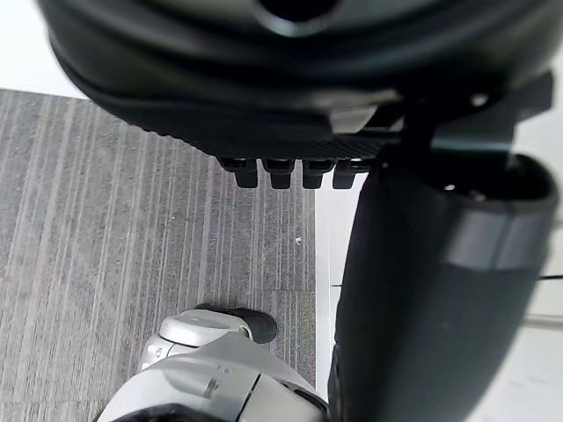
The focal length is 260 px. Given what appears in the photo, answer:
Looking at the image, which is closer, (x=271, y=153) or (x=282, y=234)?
(x=271, y=153)

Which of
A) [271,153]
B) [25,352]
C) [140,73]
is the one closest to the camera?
[140,73]

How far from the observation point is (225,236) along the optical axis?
1.942ft

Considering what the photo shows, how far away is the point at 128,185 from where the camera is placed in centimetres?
55.6

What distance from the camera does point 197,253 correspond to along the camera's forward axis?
0.569m

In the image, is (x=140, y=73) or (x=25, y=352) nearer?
(x=140, y=73)

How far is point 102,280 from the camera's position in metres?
0.518

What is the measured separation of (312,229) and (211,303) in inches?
11.33

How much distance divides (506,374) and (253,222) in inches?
19.69

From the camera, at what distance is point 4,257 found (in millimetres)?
486

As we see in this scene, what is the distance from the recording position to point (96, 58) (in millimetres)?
46

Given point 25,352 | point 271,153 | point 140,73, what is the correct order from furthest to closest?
point 25,352 > point 271,153 > point 140,73

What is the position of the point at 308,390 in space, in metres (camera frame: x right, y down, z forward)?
(0.006, 0.068, 0.106)

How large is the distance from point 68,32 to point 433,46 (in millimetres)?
60

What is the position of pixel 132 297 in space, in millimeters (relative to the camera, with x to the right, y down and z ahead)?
(-324, 147, 526)

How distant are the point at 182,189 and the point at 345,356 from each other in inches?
23.17

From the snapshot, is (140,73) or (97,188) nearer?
(140,73)

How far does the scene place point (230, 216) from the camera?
0.602 m

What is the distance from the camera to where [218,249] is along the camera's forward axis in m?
0.583

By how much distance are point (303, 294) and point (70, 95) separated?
0.677 metres

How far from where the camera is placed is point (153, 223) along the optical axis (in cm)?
55.6

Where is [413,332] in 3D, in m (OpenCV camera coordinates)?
(0.023, 0.020, 0.049)

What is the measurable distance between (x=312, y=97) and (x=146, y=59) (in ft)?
0.096
